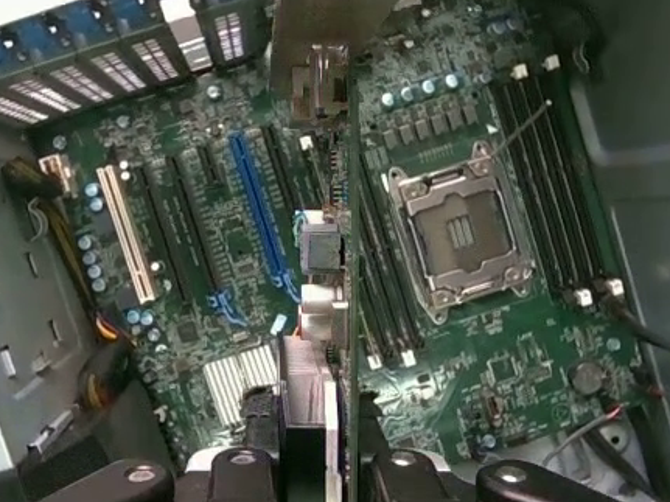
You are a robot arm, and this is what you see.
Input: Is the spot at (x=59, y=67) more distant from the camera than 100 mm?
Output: Yes.
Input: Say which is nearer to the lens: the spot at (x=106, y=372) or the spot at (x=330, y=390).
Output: The spot at (x=330, y=390).
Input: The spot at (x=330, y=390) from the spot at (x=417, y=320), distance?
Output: 264 mm.
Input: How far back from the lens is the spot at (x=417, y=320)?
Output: 394 mm.
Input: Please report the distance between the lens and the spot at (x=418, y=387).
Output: 398 mm.
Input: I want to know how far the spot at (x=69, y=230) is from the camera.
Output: 357 mm.
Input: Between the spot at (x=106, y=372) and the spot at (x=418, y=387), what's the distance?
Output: 195 mm.
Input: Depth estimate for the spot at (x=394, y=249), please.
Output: 388 mm.
